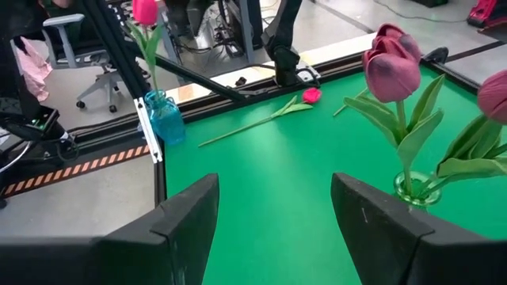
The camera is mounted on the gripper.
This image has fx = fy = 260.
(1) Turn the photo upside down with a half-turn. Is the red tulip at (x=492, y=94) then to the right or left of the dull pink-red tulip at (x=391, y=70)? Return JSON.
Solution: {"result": "left"}
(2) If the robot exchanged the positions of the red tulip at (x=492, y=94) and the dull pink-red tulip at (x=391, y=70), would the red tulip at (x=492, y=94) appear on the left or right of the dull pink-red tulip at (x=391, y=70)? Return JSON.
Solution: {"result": "left"}
